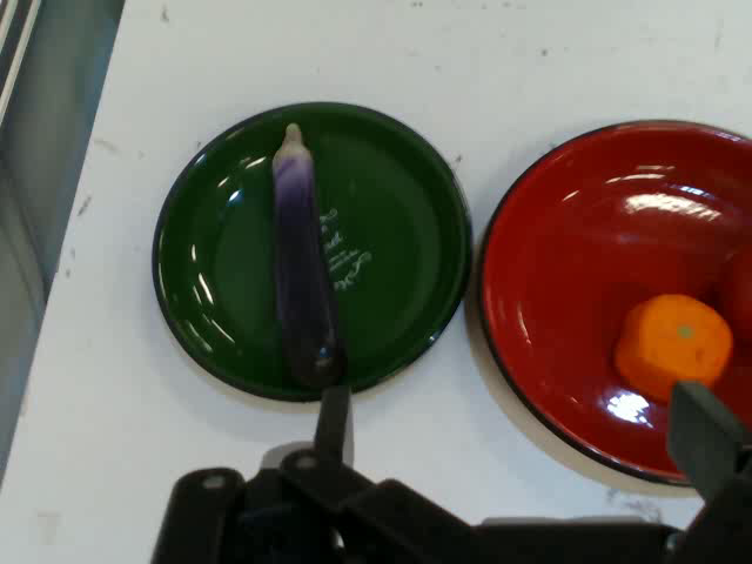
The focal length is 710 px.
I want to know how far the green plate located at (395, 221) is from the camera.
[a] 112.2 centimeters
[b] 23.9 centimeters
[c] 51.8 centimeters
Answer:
[c]
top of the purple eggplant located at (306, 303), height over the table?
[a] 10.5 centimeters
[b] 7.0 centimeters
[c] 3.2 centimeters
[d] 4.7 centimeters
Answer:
[d]
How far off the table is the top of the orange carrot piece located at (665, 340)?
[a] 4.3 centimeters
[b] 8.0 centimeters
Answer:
[a]
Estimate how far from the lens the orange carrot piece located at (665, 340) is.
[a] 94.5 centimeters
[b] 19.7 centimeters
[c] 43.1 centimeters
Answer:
[c]
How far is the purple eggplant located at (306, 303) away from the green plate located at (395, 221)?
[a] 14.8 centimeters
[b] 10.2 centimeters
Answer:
[b]
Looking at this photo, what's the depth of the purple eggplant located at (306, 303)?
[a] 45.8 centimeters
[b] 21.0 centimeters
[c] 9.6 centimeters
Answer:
[a]
